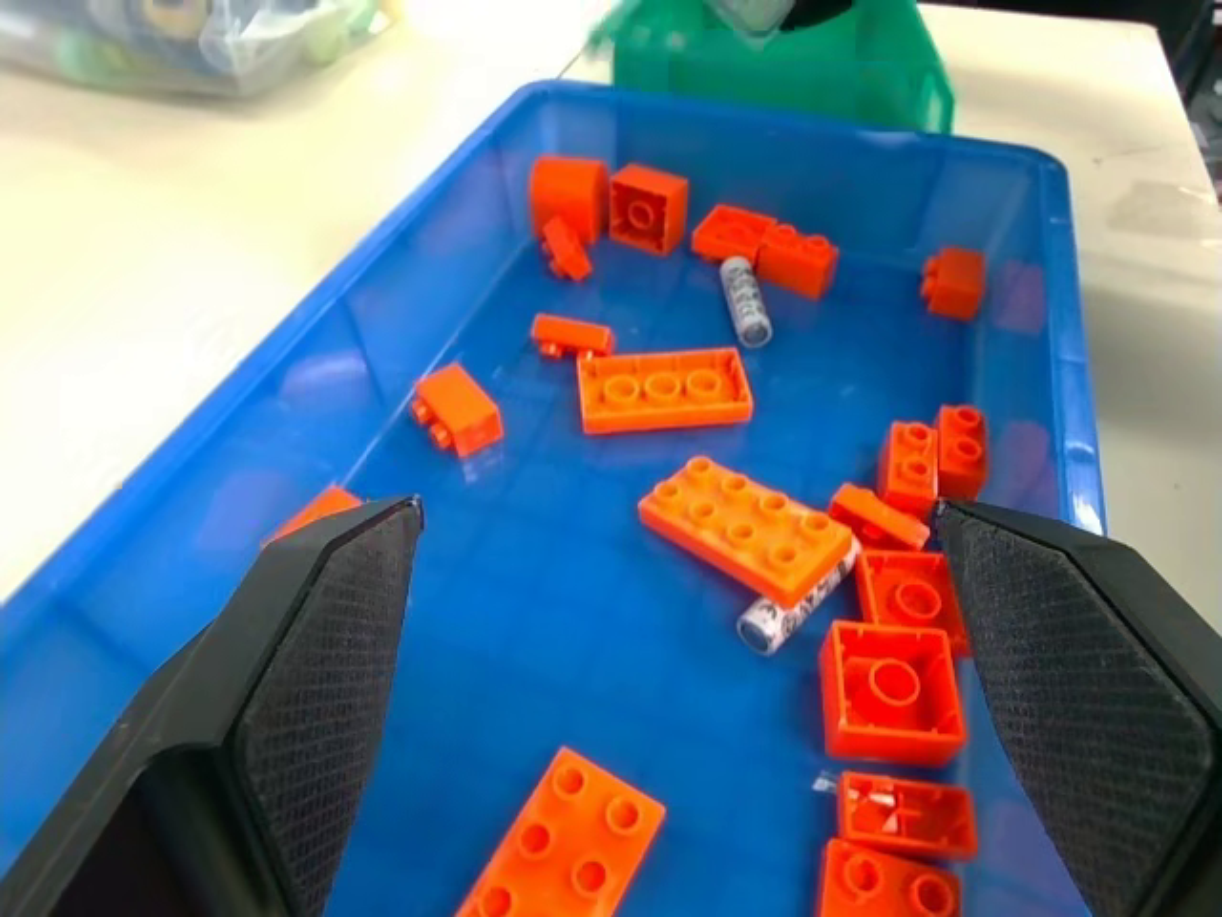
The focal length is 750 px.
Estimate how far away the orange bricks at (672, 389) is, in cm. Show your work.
Real span ≈ 5.7 cm
Edge pixels: (581, 397), (748, 384)
Span in pixels = √((748 - 581)² + (397 - 384)²) = 168 px
Distance = focal length · real span / span in pixels = 750 · 5.7 / 168 = 25.4 cm
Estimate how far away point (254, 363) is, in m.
0.202
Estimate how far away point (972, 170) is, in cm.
29.0
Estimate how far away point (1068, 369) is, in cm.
20.7
